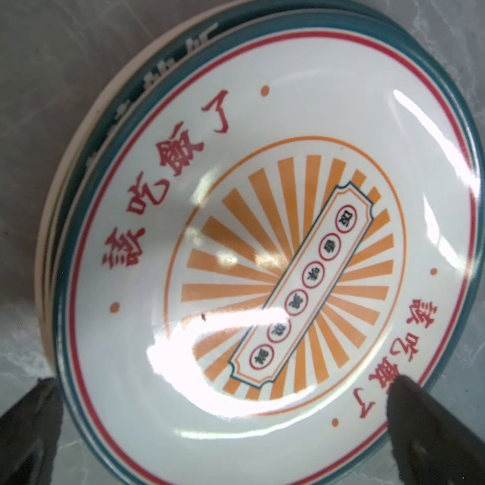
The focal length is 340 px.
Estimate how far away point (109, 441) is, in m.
0.107
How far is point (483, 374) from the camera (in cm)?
24.8
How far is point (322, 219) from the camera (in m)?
0.135
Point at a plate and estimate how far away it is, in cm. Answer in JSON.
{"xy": [273, 245], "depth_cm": 12.9}
